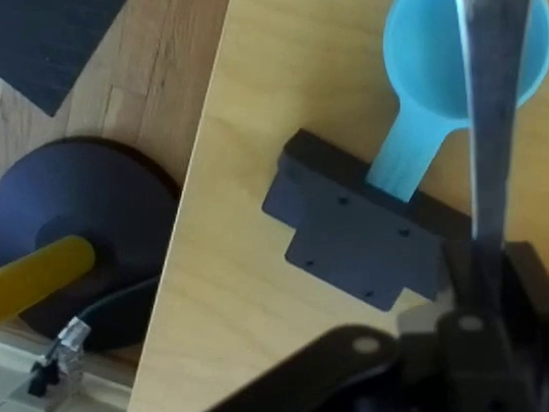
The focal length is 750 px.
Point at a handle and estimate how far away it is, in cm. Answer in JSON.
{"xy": [418, 131], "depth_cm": 32.8}
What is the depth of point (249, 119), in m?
0.369
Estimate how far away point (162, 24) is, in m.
1.144
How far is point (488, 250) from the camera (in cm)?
15.8
